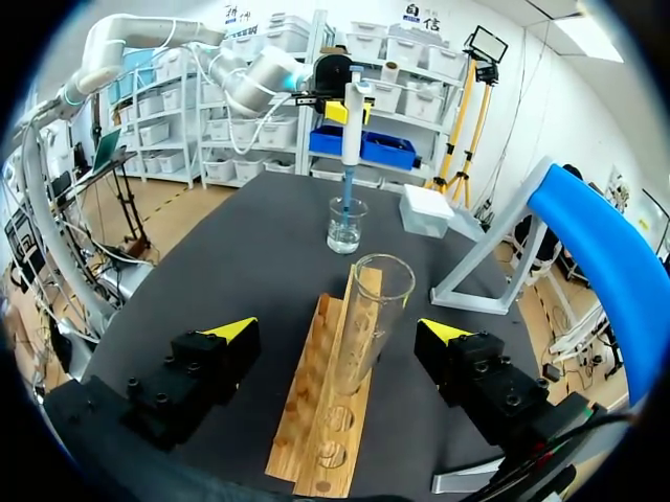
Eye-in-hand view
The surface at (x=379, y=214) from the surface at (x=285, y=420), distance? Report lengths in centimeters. About 46.1 cm, straight-line.
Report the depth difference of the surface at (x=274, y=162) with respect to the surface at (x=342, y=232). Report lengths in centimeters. About 156.4 cm further away.
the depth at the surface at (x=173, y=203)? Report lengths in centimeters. Depth: 182.7 cm.
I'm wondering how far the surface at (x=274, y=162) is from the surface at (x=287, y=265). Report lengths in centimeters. Straight line: 184.6 cm.
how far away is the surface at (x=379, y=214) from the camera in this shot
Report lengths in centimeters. About 52.2 cm.
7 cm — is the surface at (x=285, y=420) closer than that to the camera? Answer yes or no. no
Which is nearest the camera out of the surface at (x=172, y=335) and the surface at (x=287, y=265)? It looks like the surface at (x=172, y=335) is nearer.
